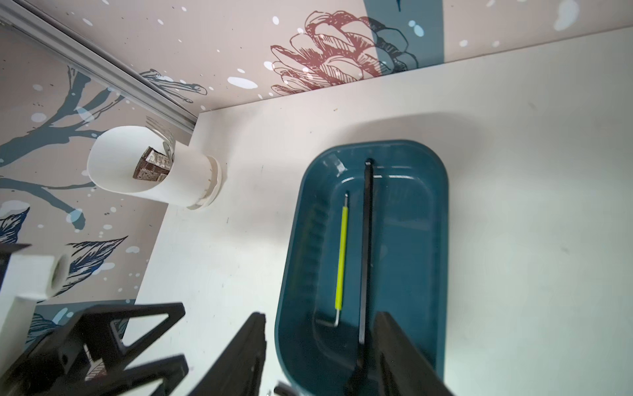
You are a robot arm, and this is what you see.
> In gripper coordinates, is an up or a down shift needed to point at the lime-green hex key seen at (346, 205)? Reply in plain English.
Go down.
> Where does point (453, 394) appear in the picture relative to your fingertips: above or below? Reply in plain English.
Point (453, 394) appears below the fingertips in the picture.
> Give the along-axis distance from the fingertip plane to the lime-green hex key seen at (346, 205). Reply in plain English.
Looks like 20.6 centimetres.
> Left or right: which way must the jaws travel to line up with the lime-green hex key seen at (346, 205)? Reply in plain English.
Right!
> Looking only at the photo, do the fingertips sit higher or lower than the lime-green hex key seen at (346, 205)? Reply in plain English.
In the photo, the fingertips appear lower than the lime-green hex key seen at (346, 205).
